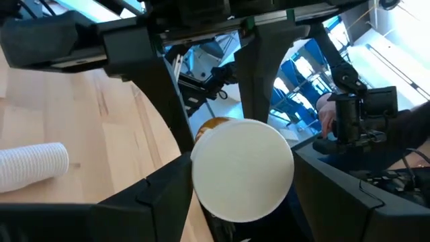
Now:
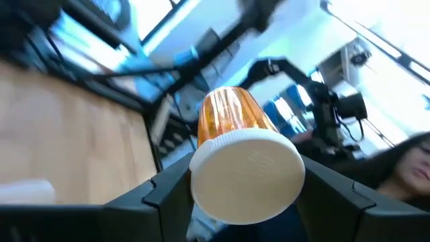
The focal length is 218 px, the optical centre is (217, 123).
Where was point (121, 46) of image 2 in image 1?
[124, 9]
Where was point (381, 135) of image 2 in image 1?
[414, 85]
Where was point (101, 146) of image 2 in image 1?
[114, 112]
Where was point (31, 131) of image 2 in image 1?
[38, 99]
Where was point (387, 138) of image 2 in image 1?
[422, 88]
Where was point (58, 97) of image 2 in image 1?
hidden
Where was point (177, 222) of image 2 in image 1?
on the gripper
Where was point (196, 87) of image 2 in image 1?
[209, 53]
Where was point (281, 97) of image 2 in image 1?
[299, 54]
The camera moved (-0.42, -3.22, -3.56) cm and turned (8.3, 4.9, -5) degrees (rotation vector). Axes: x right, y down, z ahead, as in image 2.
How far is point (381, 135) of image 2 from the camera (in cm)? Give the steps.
Match in image 1: (414, 85)
Lens distortion: small
With the camera's turn undone = (414, 85) rotated by (-8.3, -4.9, 5) degrees = (382, 134)
Shift in x = 382 − 381 = 1 px, too small to triangulate
Depth by eye ≈ 382.7 cm
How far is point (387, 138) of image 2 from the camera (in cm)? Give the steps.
Match in image 1: (422, 88)
Lens distortion: small
With the camera's turn undone = (422, 88) rotated by (-8.3, -4.9, 5) degrees = (389, 137)
Shift in x = 389 − 387 = 2 px, too small to triangulate
Depth by eye ≈ 376.5 cm
